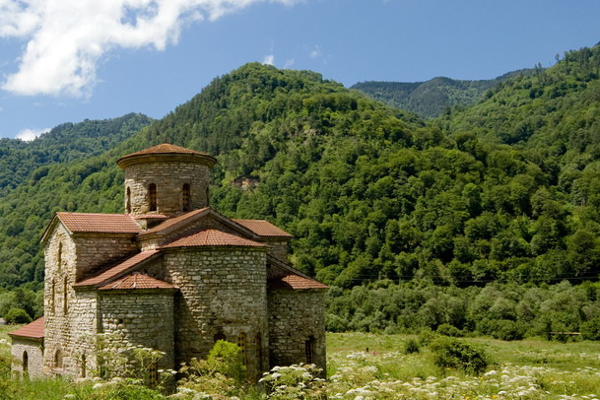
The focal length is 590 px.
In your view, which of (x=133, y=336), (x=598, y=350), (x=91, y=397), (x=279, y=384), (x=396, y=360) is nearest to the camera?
(x=91, y=397)

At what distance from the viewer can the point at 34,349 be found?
22.7 metres

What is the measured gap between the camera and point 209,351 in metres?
17.2

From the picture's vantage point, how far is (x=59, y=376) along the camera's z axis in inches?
704

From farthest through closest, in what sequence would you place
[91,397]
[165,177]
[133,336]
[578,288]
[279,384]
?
[578,288] → [165,177] → [133,336] → [279,384] → [91,397]

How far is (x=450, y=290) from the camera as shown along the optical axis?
73705mm

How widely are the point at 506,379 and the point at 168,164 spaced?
43.3 ft

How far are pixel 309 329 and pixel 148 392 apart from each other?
6810 mm

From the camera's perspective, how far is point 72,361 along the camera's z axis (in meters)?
18.6

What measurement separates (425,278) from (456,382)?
67.5m

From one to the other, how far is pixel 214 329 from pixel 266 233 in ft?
23.4

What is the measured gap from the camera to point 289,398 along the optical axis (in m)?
12.4

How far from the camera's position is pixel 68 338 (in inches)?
752

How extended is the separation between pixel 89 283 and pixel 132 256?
8.74 feet

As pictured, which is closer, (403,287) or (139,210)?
(139,210)

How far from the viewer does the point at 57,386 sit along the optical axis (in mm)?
14375

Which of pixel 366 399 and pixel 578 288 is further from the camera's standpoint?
pixel 578 288

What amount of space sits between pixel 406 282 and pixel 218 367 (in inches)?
2694

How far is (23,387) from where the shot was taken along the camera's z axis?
1388 cm

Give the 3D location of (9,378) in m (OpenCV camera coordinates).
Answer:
(-6.73, 4.15, 13.32)

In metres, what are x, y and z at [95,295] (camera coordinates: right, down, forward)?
(-6.09, 2.82, 17.16)

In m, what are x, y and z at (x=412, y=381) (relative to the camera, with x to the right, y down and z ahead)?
(2.52, 4.15, 14.18)

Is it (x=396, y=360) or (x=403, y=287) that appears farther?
(x=403, y=287)
